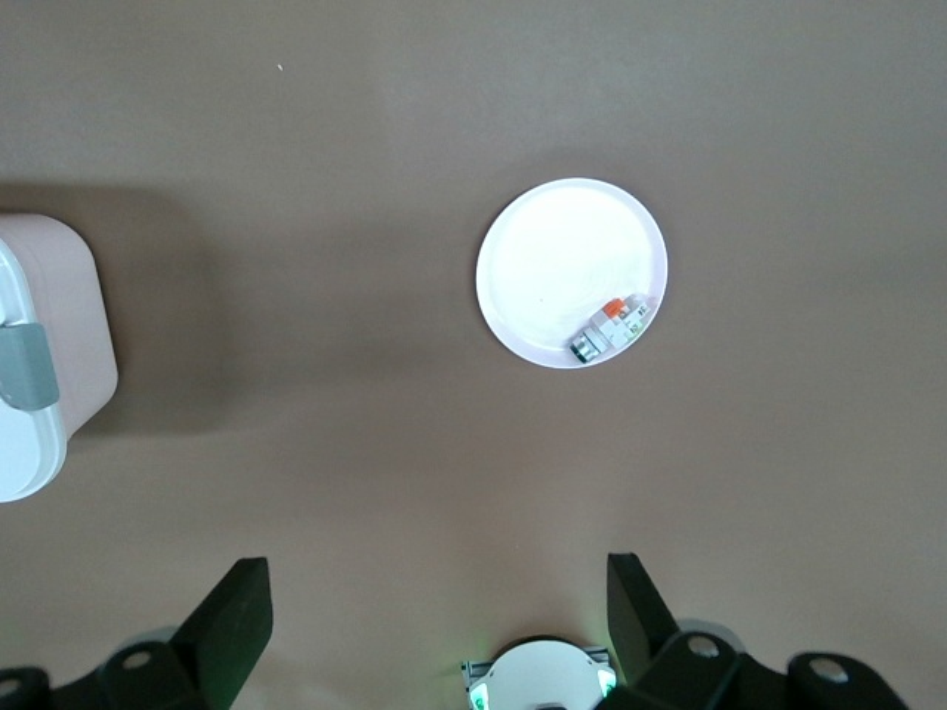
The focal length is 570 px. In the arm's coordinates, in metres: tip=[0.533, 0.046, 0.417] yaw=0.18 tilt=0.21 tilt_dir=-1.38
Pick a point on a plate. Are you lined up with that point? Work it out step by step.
Plate: pixel (555, 261)
Where the gripper would land: (459, 279)
Error right in the picture ≈ 0.094 m
Error up in the picture ≈ 0.018 m
Picture right, in the arm's axes = (cos(yaw), sin(yaw)) = (cos(0.18), sin(0.18)) = (0.984, 0.179)
Picture up, in the arm's axes = (-sin(yaw), cos(yaw)) = (-0.179, 0.984)
Move = error right × picture right + error up × picture up = 0.094 × (0.984, 0.179) + 0.018 × (-0.179, 0.984) = (0.089, 0.035) m
Target = tip + move = (0.533, 0.046) + (0.089, 0.035) = (0.622, 0.081) m
Distance to move = √(0.089² + 0.035²) = 0.096 m
Lined up (within 0.02 m)? 0.096 ≥ 0.02, so no
